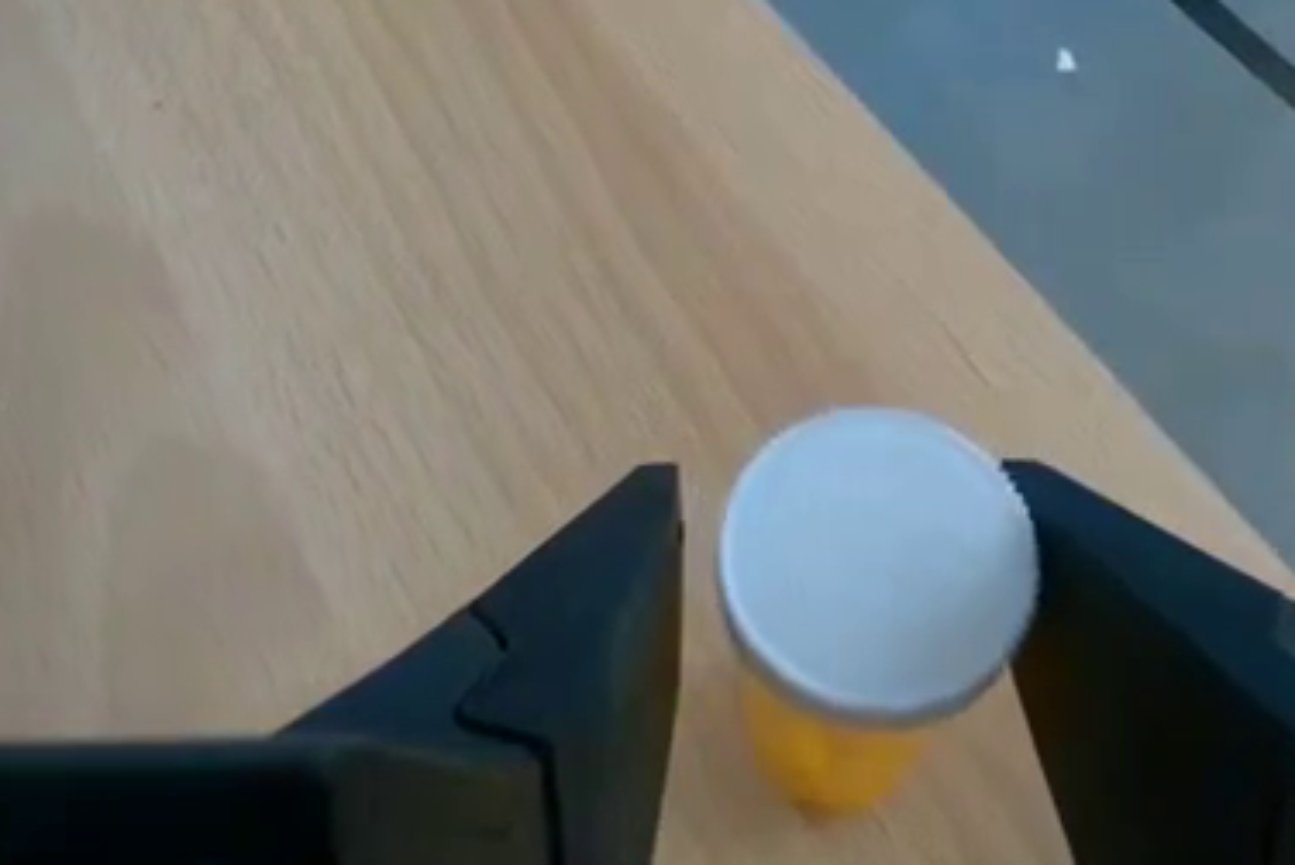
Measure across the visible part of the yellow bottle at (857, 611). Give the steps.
True size ≈ 2.4 cm
Endpoints: (724, 611), (1031, 611)
Apparent size = 1031 − 724 = 307 px
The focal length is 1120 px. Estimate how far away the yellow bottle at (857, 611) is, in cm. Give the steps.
Depth = focal length × true size / apparent size = 1120 × 2.4 / 307 = 8.8 cm
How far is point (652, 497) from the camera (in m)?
0.096
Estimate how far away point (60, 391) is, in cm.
15.7
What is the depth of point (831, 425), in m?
0.095
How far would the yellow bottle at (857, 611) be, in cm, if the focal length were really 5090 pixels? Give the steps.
Depth = focal length × true size / apparent size = 5090 × 2.4 / 307 = 39.8 cm
